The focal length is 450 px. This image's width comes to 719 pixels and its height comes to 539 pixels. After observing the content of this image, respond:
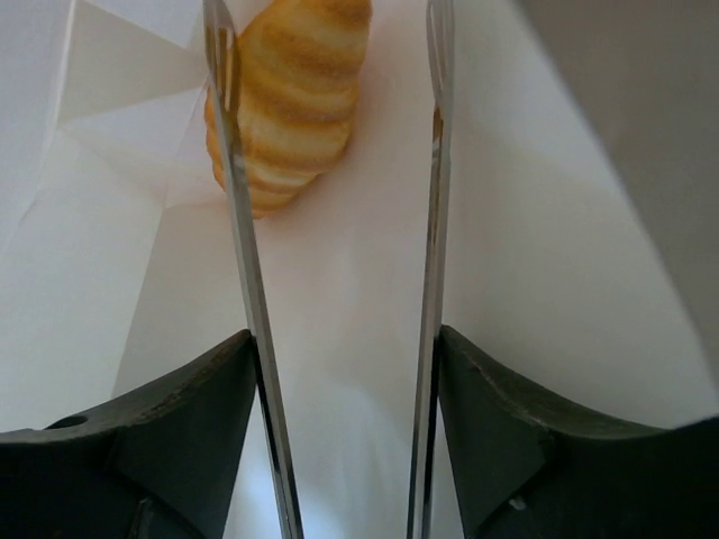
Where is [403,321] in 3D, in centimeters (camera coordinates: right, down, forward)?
(1.6, 1.9, 17.0)

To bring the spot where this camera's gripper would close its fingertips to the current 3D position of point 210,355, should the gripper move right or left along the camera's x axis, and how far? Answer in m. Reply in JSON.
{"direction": "left", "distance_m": 0.032}

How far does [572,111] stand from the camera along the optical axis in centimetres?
13.6

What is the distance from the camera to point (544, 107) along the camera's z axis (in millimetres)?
143

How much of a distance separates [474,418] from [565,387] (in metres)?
0.061

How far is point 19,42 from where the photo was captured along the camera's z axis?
0.372 meters

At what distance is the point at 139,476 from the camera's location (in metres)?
0.059

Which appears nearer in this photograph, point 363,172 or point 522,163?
point 522,163

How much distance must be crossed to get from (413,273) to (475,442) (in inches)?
3.92

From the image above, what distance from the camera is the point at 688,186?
0.360 feet

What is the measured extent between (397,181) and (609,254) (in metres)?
0.089

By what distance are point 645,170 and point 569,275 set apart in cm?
3.4

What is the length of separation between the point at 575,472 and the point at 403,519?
0.128 meters

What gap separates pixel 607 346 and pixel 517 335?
1.03 inches

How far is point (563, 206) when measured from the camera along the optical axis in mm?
133

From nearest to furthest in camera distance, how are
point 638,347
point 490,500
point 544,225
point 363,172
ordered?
1. point 490,500
2. point 638,347
3. point 544,225
4. point 363,172

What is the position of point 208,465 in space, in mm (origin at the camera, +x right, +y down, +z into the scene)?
(-29, 37, 83)

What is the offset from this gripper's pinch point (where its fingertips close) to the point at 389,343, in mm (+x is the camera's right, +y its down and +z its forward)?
(16, 8, 25)

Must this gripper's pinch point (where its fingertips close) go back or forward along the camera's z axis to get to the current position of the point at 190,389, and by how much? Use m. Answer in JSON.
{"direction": "back", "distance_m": 0.060}

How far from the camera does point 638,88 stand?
12.3 centimetres

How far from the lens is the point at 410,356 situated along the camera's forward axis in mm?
165

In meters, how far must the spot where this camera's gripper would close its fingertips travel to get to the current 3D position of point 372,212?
0.062

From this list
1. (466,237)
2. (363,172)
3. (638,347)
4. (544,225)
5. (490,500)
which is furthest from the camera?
(363,172)

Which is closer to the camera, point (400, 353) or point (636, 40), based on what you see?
point (636, 40)

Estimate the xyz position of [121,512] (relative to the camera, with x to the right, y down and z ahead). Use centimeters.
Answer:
(-3.3, 3.3, 6.0)

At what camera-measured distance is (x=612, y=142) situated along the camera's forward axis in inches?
4.94

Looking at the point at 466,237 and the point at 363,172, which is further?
the point at 363,172
